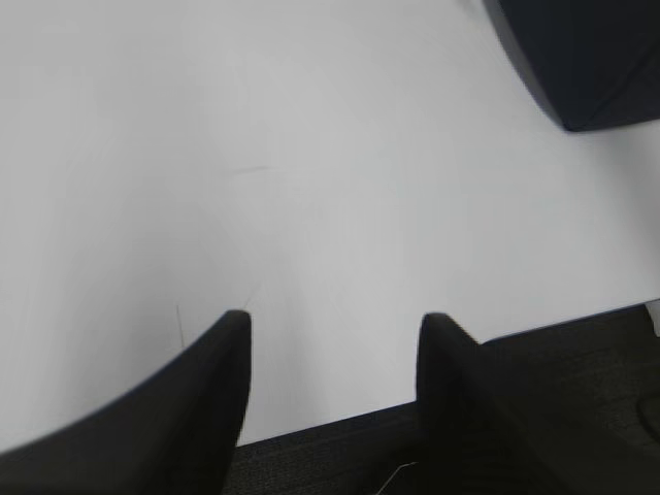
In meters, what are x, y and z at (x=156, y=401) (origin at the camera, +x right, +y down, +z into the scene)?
(-0.026, 0.025, 0.076)

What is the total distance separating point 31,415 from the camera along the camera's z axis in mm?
311

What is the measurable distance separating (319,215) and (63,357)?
0.189 metres

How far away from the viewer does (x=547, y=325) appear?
13.36 inches

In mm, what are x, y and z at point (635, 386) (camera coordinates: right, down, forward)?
(623, 316, 1042)

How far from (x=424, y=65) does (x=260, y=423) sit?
0.962 ft

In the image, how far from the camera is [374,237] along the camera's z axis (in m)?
0.358

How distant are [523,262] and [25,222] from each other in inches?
13.63

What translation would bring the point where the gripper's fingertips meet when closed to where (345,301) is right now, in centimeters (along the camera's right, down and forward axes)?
(0.8, 1.2, 22.2)

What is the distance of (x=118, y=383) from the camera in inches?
12.58

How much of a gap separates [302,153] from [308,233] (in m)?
0.064

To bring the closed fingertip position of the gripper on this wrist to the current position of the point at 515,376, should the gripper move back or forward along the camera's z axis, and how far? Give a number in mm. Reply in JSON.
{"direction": "back", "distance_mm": 30}

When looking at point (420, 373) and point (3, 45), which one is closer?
point (420, 373)

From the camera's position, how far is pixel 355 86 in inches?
15.78

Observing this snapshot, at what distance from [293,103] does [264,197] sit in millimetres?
82

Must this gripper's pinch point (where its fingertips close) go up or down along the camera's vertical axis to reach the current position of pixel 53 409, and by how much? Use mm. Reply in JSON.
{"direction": "down", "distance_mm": 74}

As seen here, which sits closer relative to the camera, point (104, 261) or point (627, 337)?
point (104, 261)

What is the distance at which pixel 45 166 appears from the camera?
1.214ft

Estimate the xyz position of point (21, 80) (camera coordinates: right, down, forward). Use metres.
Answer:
(-0.238, -0.115, 0.394)

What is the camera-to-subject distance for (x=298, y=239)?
35.6 centimetres

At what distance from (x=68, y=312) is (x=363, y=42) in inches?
11.71

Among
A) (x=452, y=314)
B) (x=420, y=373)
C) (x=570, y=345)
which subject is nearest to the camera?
(x=420, y=373)

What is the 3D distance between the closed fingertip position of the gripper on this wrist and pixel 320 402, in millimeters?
211

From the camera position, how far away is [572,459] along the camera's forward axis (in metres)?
0.064

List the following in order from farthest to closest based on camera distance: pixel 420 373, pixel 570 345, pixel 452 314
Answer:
pixel 570 345
pixel 452 314
pixel 420 373

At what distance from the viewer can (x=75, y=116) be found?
38.5cm

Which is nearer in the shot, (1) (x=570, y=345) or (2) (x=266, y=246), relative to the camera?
(2) (x=266, y=246)
